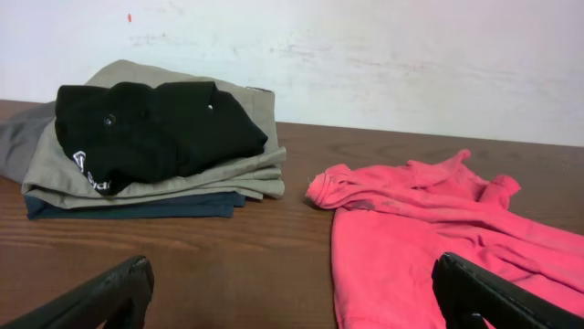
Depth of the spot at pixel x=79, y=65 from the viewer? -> Close to 52.2 centimeters.
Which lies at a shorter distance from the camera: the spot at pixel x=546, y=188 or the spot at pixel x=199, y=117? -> That's the spot at pixel x=199, y=117.
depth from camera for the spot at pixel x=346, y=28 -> Its depth is about 53.4 centimeters.
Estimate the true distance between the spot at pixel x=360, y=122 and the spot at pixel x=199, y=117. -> That's roughly 37.7 centimeters.
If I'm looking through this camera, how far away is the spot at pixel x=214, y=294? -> Approximately 26.9 centimeters.
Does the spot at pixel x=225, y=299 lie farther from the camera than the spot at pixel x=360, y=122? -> No
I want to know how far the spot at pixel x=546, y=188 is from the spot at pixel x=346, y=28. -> 46.6 centimeters or so.
